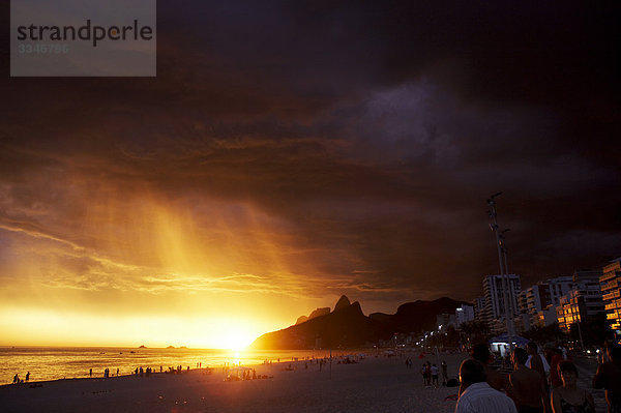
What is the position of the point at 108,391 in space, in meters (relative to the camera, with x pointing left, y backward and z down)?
(17.41, -32.50, 15.94)

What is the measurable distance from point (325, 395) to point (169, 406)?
9.75 m

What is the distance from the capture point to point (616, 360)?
6012 mm

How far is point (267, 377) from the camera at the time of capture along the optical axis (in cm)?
4516

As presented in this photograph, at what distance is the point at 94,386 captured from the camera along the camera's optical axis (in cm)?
3756

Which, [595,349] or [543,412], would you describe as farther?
[595,349]

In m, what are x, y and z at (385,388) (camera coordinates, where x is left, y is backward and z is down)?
(-5.45, -27.44, 13.23)

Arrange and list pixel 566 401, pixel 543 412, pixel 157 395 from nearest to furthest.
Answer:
pixel 566 401
pixel 543 412
pixel 157 395

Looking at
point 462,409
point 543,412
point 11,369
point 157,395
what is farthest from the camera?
point 11,369

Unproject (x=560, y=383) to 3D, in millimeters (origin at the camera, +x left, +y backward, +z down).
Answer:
(-4956, -7488, 3509)

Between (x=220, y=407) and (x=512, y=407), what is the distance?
71.4 feet

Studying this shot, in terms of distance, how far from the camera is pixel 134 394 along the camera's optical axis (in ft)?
96.5

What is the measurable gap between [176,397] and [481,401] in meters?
28.6

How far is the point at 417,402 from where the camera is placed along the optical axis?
62.3 ft

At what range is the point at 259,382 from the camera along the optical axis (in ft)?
127

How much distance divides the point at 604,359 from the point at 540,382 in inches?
55.7

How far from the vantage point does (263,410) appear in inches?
781

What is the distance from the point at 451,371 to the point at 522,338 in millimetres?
18504

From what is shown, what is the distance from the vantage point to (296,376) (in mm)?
46531

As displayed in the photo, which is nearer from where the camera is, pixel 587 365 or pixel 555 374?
pixel 555 374

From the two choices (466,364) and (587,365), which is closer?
(466,364)

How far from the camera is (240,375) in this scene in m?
49.1

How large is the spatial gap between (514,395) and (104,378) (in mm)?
53395
